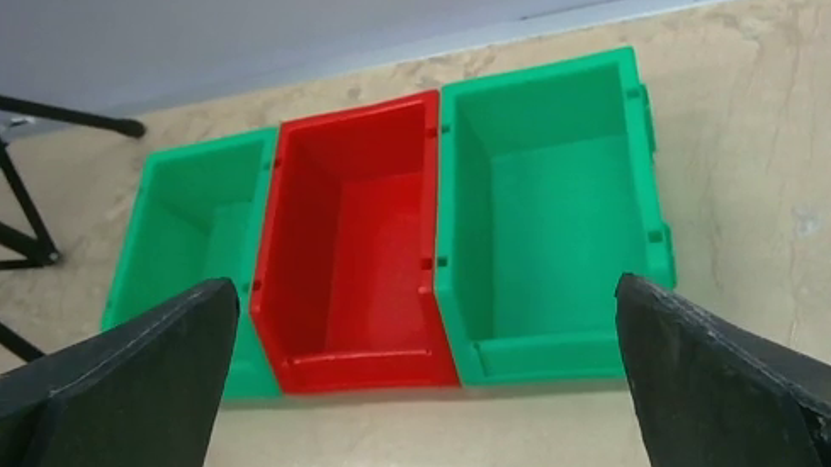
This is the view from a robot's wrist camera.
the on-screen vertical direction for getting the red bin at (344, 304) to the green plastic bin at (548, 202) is up
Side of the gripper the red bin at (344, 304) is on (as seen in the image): left
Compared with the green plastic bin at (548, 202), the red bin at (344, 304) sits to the left in the photo.
